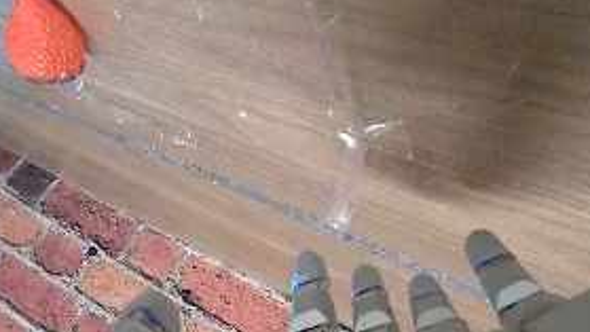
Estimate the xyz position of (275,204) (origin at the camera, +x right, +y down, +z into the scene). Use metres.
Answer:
(-0.015, 0.029, 0.369)

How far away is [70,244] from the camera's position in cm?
73.5

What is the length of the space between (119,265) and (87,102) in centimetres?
34.3

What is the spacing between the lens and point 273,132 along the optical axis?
28.1 cm

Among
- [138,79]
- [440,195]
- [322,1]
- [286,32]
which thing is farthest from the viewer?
[138,79]

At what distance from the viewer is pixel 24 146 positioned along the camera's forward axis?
0.767m

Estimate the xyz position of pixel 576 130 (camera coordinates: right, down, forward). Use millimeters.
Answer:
(96, -10, 163)

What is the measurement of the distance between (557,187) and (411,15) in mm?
87

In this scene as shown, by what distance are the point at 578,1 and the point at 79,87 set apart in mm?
364

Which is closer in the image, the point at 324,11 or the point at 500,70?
the point at 500,70

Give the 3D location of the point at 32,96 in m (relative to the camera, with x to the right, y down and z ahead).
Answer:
(-0.261, -0.060, 0.495)

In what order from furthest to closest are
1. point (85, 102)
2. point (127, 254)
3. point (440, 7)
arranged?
point (127, 254), point (85, 102), point (440, 7)

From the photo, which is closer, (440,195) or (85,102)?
(440,195)

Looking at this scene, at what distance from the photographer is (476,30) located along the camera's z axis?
0.157 metres

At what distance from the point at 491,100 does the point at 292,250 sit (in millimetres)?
289

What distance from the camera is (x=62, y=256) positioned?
0.727 meters

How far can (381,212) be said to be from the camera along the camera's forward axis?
0.285 meters

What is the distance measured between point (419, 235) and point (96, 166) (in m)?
0.449

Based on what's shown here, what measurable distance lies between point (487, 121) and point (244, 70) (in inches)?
4.82

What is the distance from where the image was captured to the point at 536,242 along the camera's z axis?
222 mm

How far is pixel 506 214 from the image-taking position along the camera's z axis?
0.719 feet

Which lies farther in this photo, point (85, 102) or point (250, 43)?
point (85, 102)

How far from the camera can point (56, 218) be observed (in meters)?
0.767
